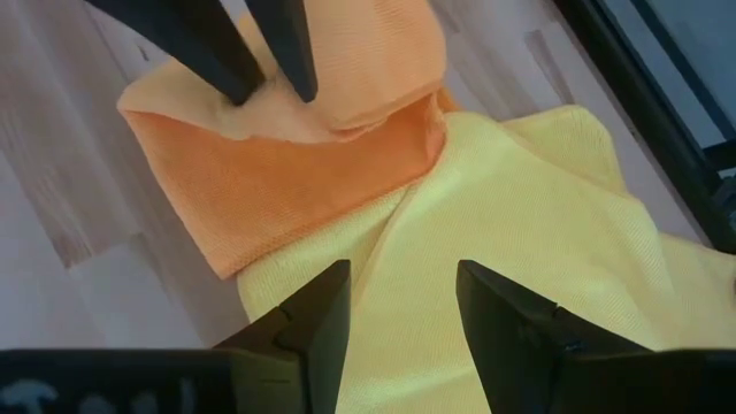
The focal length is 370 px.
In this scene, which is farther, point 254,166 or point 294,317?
point 254,166

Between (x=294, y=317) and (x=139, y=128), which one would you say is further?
(x=139, y=128)

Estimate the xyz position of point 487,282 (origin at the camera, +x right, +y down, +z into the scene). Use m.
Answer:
(0.027, 0.017, 0.088)

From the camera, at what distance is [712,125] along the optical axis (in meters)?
0.307

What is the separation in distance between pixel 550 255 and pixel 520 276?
0.027 m

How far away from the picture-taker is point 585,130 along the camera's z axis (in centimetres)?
28.3

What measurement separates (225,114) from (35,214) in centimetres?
16.6

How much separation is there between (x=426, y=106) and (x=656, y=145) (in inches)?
7.85

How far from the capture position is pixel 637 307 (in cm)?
25.1

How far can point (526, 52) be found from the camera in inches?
11.67

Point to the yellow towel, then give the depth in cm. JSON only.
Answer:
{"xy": [541, 231], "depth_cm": 25.7}

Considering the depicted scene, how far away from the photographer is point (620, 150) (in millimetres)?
297

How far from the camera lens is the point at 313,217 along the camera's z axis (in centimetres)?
23.1

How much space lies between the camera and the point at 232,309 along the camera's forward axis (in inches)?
8.71

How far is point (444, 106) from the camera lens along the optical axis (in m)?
0.269

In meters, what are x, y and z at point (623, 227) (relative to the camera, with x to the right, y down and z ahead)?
(0.180, 0.012, 0.263)

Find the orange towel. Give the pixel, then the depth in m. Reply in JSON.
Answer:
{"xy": [289, 185], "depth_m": 0.233}

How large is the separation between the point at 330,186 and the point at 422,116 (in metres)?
0.079

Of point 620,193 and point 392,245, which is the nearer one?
point 392,245
